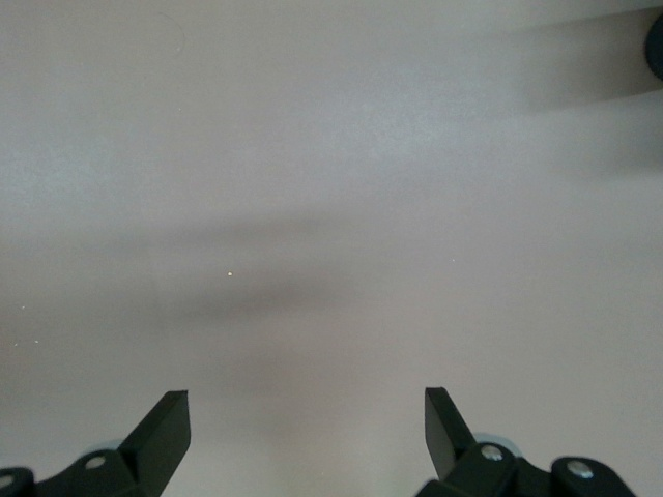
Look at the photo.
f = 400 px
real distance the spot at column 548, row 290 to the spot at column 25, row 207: 29.2 inches
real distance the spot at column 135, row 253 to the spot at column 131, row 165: 4.8 inches
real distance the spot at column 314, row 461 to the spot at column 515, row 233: 18.0 inches
